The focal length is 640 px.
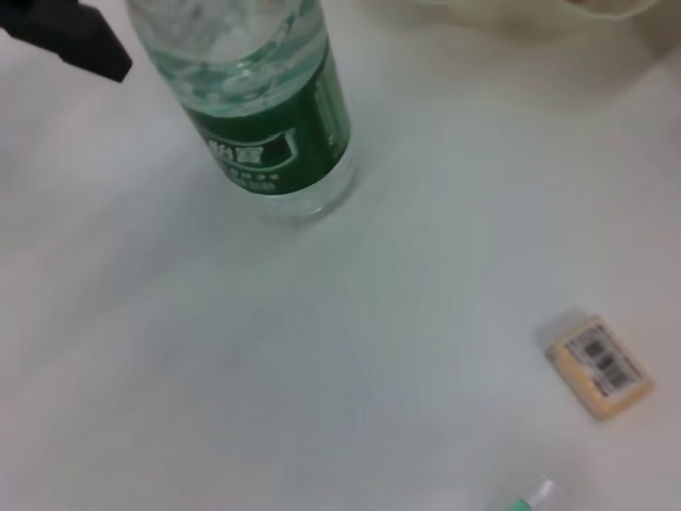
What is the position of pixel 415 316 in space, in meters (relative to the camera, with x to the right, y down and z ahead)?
(0.027, 0.024, 0.261)

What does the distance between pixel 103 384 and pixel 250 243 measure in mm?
85

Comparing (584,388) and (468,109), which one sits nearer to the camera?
(584,388)

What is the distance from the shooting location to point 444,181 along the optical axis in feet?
0.938

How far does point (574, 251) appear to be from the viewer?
0.262 metres

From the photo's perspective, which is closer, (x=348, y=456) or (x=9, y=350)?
(x=348, y=456)

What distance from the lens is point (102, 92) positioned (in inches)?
13.48

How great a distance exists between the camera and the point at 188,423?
25.7cm

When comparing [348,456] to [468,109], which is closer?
[348,456]

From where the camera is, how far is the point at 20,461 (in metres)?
0.261

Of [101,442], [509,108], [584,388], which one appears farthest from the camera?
[509,108]

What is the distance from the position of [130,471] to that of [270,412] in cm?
5.8

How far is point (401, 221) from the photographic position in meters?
0.280

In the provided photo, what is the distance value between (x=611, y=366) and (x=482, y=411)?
48 mm

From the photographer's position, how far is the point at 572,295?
0.254 metres

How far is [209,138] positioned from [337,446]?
12.4cm

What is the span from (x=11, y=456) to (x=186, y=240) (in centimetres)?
11.3

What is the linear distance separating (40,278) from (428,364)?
181mm

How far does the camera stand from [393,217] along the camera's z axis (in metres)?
0.282

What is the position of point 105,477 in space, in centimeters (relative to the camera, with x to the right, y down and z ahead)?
(-9.4, 8.6, 25.3)

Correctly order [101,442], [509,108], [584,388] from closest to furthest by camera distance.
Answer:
[584,388] < [101,442] < [509,108]

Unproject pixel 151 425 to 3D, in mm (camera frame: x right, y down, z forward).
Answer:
(-78, 67, 259)

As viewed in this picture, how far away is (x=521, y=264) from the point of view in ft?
0.863
